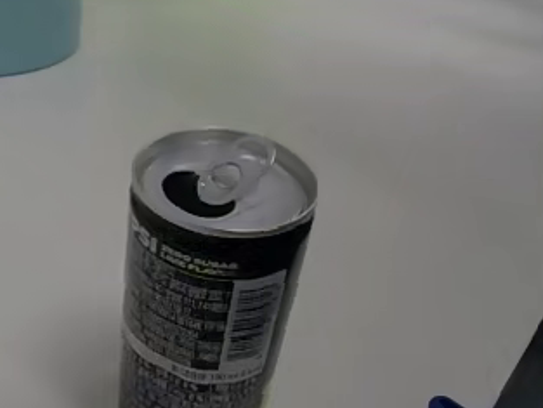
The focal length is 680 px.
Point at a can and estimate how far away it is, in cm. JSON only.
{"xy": [212, 297], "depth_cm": 18.3}
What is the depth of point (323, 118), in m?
0.445
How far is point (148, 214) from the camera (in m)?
0.181
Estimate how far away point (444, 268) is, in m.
0.328
